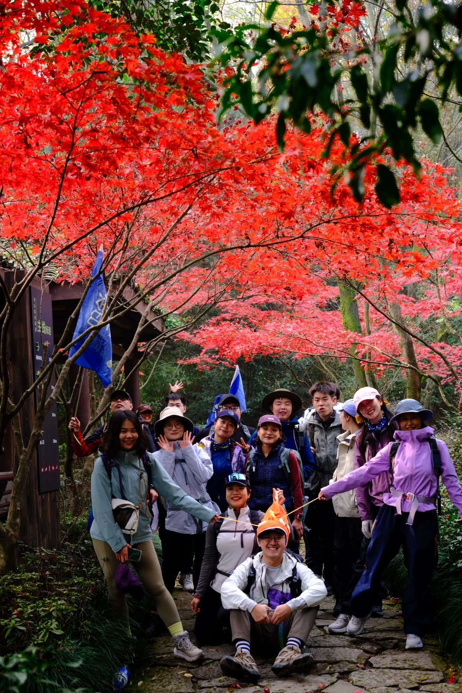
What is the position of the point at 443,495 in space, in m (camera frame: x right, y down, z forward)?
(2.47, 1.73, 6.97)

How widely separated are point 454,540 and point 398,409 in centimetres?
147

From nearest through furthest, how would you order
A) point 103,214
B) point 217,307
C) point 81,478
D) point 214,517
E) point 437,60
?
point 437,60
point 214,517
point 103,214
point 81,478
point 217,307

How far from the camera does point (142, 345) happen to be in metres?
14.3

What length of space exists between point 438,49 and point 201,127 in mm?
4030

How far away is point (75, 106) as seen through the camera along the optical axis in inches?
174

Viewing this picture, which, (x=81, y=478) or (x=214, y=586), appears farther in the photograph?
(x=81, y=478)

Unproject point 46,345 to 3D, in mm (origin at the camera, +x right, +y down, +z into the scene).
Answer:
(-1887, -11, 6141)

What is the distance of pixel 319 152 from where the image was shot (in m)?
5.08

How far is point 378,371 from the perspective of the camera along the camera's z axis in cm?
1291

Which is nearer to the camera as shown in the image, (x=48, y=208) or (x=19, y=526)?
(x=19, y=526)

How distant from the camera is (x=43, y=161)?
510 cm

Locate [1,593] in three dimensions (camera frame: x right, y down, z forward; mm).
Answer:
(-1552, 1673, 4059)

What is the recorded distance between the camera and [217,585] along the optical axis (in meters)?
4.71

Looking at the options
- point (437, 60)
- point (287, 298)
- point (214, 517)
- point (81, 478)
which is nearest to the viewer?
point (437, 60)

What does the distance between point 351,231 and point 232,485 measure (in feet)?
9.40

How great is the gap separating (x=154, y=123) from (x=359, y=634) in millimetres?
4376

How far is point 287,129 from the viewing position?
18.0 feet

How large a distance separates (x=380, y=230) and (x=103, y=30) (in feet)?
10.4

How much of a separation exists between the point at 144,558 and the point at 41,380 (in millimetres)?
1539

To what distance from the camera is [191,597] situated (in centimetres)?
630

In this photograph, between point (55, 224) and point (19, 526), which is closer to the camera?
point (19, 526)

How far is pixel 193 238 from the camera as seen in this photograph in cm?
813
